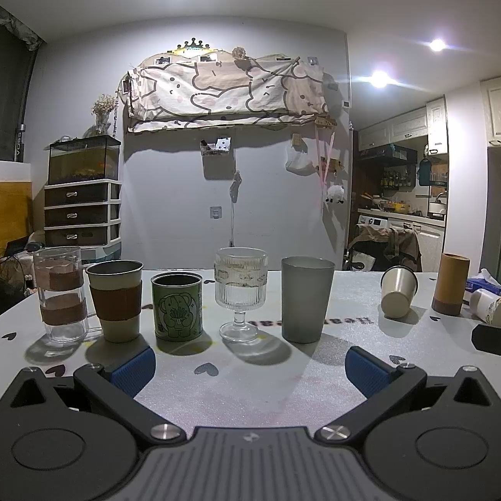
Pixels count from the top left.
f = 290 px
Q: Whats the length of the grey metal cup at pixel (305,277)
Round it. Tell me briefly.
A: I make the grey metal cup at pixel (305,277) about 0.12m.
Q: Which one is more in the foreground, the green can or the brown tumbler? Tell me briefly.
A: The green can is in front.
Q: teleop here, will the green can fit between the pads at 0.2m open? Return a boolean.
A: True
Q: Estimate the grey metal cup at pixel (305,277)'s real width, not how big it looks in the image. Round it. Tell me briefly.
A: 0.06m wide.
